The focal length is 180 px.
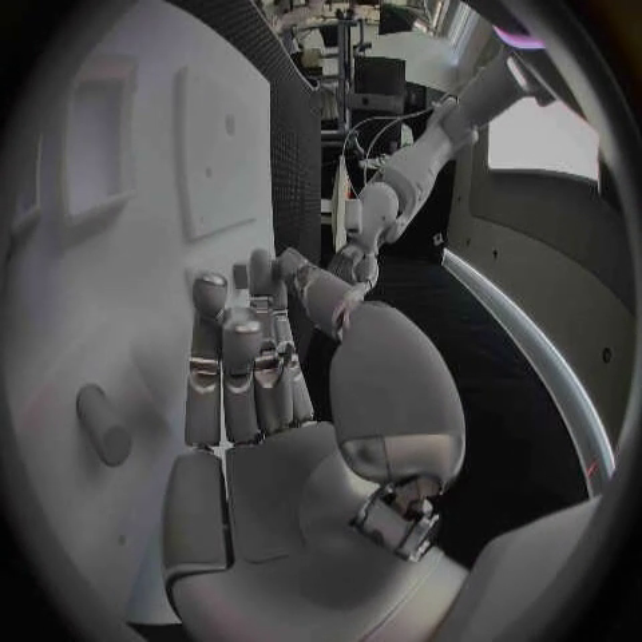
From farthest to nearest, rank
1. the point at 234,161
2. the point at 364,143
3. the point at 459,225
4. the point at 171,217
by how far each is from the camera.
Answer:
the point at 459,225 → the point at 364,143 → the point at 234,161 → the point at 171,217

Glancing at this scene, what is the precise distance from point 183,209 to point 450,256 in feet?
12.059

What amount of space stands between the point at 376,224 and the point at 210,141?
11.75 inches

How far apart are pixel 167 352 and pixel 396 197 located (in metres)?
0.396

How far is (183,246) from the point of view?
11.9 cm

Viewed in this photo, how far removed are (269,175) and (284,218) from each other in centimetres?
8.8

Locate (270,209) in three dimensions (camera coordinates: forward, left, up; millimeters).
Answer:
(264, 73, 144)

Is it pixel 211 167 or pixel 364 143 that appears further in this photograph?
pixel 364 143

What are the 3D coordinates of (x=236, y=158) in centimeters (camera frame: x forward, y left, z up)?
(15.7, 8.9, 14.4)

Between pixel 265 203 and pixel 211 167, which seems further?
pixel 265 203

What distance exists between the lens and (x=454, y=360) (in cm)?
107.3

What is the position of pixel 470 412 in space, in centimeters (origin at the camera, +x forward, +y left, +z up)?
(74.5, -87.3, -42.0)

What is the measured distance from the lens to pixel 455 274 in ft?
8.510

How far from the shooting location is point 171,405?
4.57 inches

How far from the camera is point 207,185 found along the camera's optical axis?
129 mm

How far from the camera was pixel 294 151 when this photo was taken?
1.071 feet

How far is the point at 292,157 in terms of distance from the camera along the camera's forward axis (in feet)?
1.043

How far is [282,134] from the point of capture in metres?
0.259

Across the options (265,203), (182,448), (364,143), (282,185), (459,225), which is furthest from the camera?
(459,225)

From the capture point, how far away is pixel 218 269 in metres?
0.165

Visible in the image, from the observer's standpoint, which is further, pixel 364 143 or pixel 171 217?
pixel 364 143

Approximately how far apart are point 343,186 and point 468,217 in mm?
2400

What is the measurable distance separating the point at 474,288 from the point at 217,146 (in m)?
3.189
